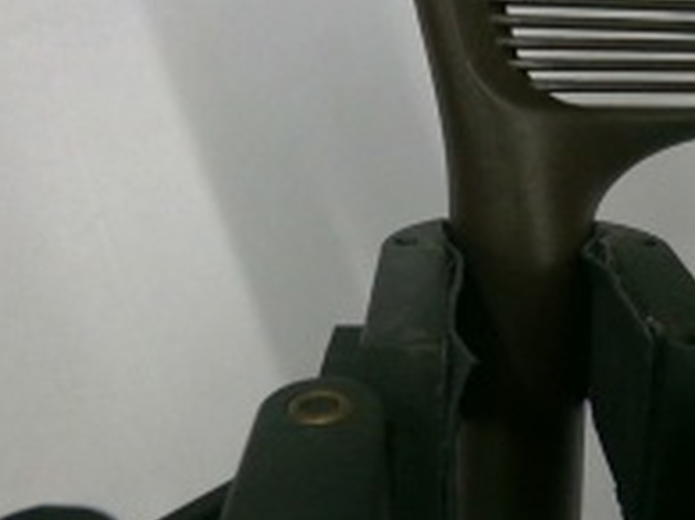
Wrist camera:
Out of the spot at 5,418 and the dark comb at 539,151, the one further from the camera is the spot at 5,418.
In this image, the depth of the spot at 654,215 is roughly 0.170 metres.
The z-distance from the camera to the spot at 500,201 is 0.089 metres.
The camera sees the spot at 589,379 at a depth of 0.092 metres.
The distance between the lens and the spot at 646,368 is 0.071 metres.
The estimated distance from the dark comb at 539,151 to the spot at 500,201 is 0.007 metres.
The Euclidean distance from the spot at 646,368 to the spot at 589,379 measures 0.021 metres.
